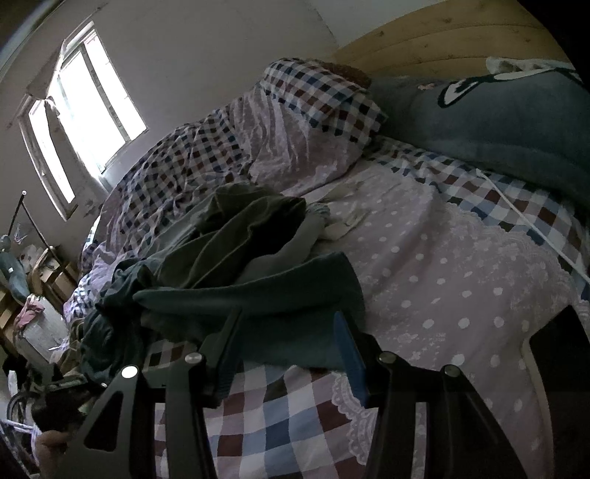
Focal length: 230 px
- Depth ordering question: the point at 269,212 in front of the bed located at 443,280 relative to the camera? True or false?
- False.
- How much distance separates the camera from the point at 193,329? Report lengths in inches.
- Maybe 10.1 in.
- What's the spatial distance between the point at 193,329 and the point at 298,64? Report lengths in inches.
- roughly 27.3 in
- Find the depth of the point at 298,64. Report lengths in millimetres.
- Roughly 479 mm from the viewpoint.
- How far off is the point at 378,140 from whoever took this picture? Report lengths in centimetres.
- The point at 378,140 sits about 54.7 cm away.
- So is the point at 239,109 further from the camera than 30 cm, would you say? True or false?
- True.
